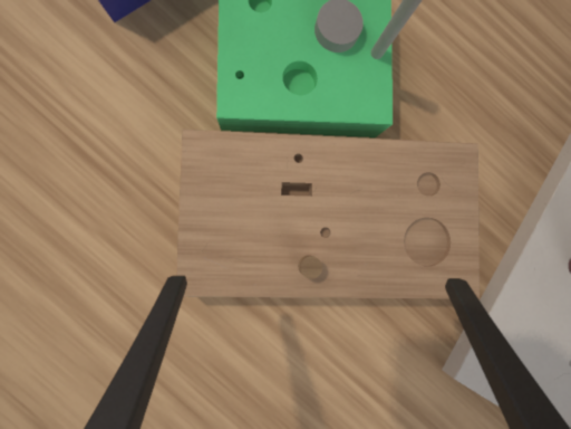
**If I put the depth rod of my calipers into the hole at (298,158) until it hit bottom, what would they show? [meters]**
0.006

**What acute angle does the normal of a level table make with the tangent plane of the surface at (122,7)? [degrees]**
0

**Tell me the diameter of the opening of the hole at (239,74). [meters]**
0.005

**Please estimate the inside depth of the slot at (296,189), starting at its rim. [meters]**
0.011

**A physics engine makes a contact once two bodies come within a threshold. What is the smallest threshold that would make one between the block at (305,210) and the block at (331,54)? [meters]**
0.006

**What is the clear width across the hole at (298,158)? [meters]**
0.005

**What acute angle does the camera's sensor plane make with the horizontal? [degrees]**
6

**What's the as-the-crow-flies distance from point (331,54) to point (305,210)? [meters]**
0.083

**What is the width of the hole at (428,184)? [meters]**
0.013

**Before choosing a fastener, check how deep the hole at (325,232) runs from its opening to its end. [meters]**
0.004

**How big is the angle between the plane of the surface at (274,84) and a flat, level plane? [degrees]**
0

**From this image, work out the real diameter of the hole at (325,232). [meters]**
0.005

